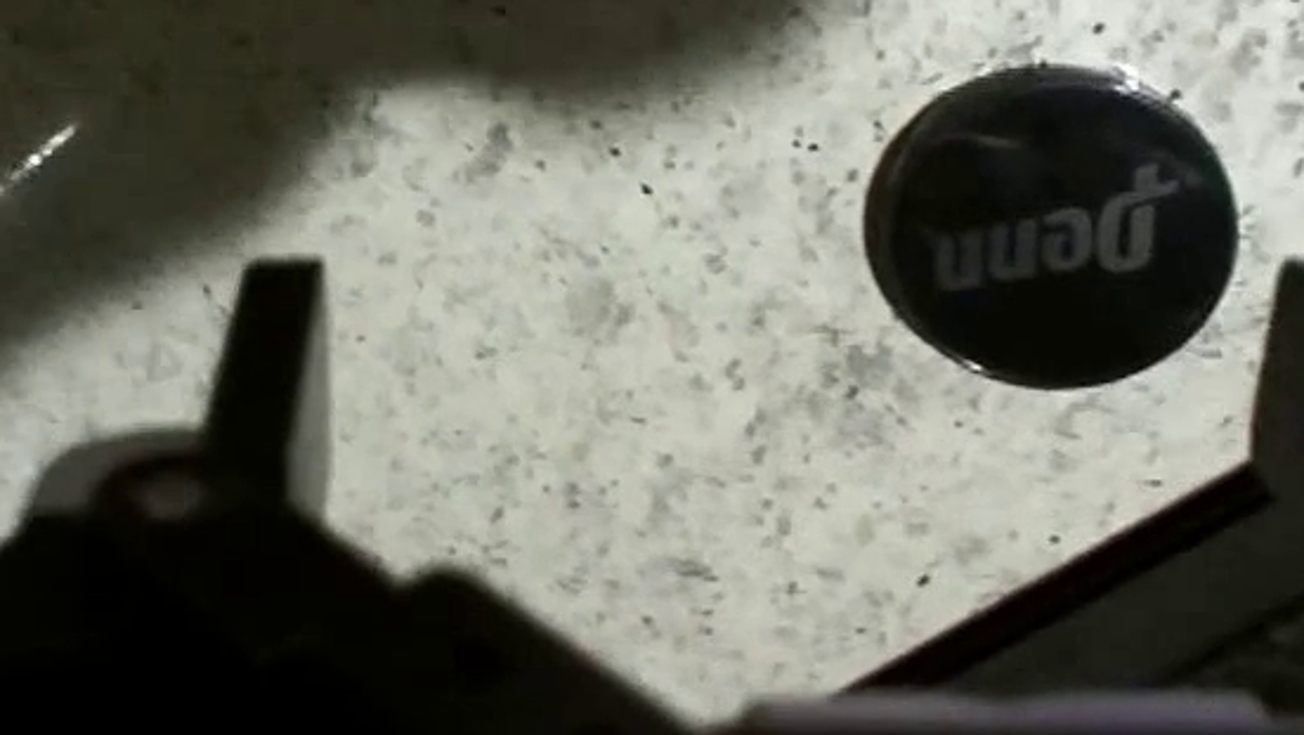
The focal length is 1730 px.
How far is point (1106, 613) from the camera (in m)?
0.413
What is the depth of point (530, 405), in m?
0.437
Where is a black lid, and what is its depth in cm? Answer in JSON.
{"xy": [1052, 228], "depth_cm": 38.6}
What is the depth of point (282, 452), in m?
0.126
